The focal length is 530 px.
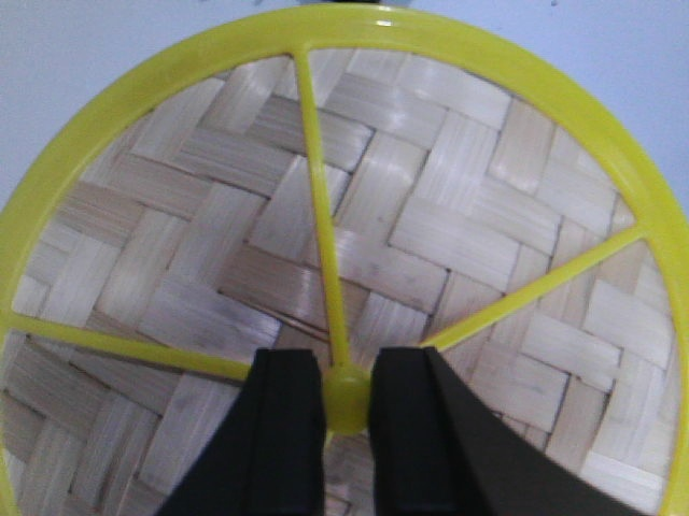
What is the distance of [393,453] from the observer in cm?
8.6

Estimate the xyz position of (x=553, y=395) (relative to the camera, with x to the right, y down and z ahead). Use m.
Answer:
(0.055, 0.039, 0.138)

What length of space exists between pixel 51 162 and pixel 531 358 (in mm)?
143

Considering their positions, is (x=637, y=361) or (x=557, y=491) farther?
(x=637, y=361)

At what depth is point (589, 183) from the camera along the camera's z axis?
6.34 inches

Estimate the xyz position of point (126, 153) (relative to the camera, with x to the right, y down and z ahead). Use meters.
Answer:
(-0.063, -0.027, 0.156)

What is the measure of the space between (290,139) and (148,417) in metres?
0.08

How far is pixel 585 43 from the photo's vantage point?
16.64 inches

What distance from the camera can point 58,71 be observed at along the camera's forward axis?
1.275 feet

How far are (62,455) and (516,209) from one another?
13.6cm

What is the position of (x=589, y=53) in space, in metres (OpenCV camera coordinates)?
(0.195, -0.151, 0.420)

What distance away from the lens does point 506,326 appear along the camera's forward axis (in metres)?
0.14

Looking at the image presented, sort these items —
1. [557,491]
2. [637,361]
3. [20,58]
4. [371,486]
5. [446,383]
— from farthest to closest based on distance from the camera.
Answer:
1. [20,58]
2. [637,361]
3. [371,486]
4. [446,383]
5. [557,491]

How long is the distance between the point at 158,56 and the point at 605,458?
165 millimetres

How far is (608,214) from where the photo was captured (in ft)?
0.52

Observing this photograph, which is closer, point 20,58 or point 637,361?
point 637,361

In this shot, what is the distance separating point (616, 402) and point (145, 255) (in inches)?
5.18

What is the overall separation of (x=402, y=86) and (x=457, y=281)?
6.2cm

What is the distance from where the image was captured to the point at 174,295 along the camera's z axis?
0.14m

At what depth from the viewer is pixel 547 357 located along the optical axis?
0.14 m

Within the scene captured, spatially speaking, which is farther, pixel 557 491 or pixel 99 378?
pixel 99 378

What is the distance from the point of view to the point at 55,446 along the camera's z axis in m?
0.13

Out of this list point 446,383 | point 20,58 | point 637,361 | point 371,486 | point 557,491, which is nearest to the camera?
point 557,491
